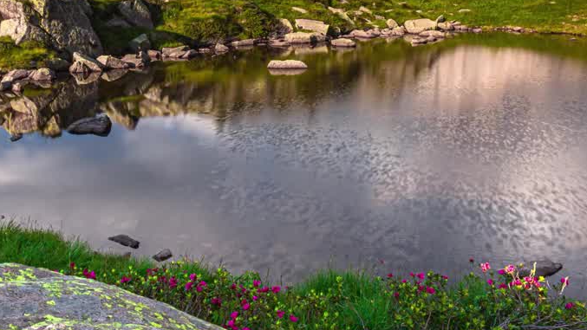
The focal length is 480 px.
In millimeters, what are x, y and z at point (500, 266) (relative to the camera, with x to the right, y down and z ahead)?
(8096, 4029, 19766)

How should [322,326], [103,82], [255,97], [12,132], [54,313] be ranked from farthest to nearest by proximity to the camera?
[103,82]
[255,97]
[12,132]
[322,326]
[54,313]

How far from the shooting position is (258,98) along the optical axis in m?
50.8

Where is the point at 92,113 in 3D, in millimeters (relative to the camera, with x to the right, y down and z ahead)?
(-19616, -5063, 45067)

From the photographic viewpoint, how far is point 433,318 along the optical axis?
35.0 ft

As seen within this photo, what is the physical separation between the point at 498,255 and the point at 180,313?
17830 millimetres

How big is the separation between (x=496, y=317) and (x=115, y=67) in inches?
2798

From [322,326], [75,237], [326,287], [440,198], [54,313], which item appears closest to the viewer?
[54,313]

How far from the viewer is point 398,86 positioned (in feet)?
186

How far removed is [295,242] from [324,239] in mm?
1362

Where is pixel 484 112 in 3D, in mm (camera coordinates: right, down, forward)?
(16670, -4636, 44530)

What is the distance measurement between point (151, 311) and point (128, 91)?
5388 cm

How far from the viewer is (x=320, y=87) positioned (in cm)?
5661

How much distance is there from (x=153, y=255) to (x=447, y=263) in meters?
12.0

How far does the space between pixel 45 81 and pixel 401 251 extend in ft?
182

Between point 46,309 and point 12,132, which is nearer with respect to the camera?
point 46,309

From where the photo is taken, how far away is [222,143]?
117 feet

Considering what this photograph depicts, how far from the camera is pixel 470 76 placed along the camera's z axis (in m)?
62.1

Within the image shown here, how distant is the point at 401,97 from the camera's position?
50.6m

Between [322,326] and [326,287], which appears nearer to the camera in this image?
[322,326]

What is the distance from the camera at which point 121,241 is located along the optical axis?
20.6 meters

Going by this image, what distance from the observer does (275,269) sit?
18909 millimetres

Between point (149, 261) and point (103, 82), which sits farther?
point (103, 82)
